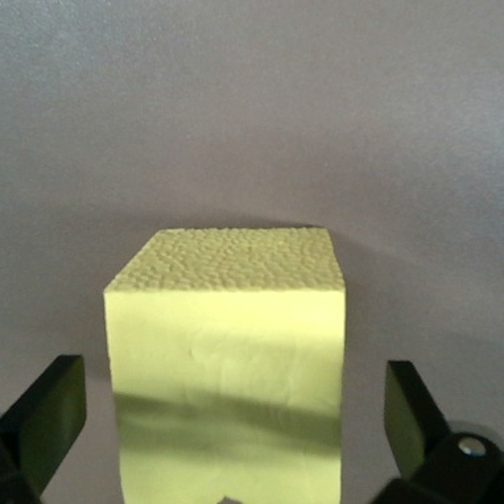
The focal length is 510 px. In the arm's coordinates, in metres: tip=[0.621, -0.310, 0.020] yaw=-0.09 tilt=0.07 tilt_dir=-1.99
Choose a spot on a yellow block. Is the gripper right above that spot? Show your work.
Yellow block: pixel (227, 318)
Spot straight below the gripper: (235, 386)
Gap right in the image ≈ 0.002 m
Gap up in the image ≈ 0.037 m
Image right, in the arm's axes = (cos(yaw), sin(yaw)) = (cos(-0.09), sin(-0.09)) = (0.996, -0.090)
Image up, in the arm's axes = (-sin(yaw), cos(yaw)) = (0.090, 0.996)
Move = gap right × image right + gap up × image up = 0.002 × (0.996, -0.090) + 0.037 × (0.090, 0.996) = (0.005, 0.037) m
New position = tip + move = (0.621, -0.310) + (0.005, 0.037) = (0.626, -0.273) m
Distance to move = √(0.005² + 0.037²) = 0.037 m
Lined up (within 0.02 m)? 0.037 ≥ 0.02, so no
